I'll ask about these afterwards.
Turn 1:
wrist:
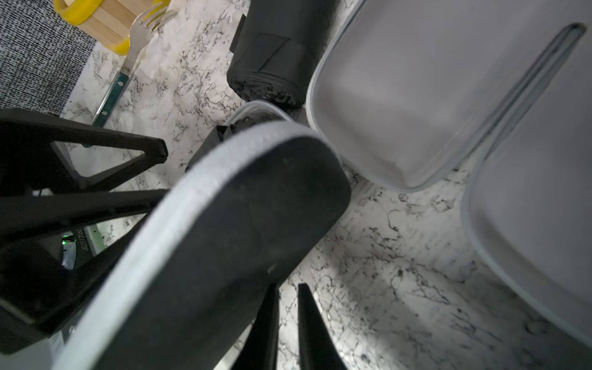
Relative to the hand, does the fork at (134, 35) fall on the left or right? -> left
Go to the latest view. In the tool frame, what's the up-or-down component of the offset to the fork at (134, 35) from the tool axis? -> up: 12.6 cm
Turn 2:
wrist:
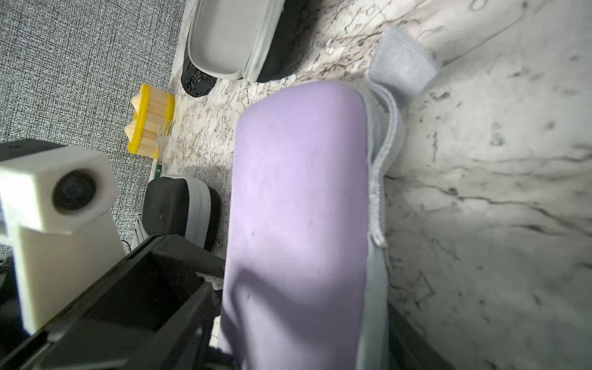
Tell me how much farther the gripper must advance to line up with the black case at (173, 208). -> approximately 11.4 cm
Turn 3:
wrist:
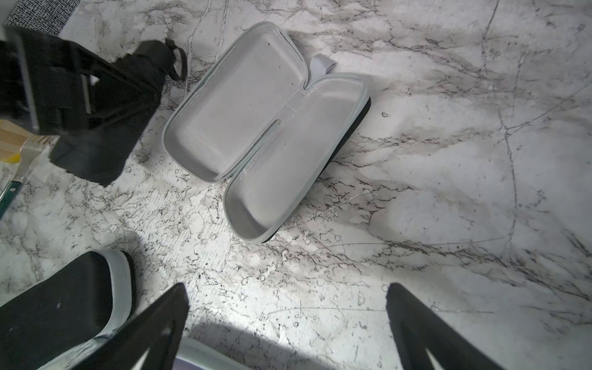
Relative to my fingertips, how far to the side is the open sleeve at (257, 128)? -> left: 3.9 cm
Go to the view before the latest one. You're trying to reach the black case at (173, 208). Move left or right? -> left
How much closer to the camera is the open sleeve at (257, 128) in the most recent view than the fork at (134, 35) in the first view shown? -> 3.7 cm
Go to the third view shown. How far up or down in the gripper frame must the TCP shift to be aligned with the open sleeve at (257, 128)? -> up: 2.9 cm
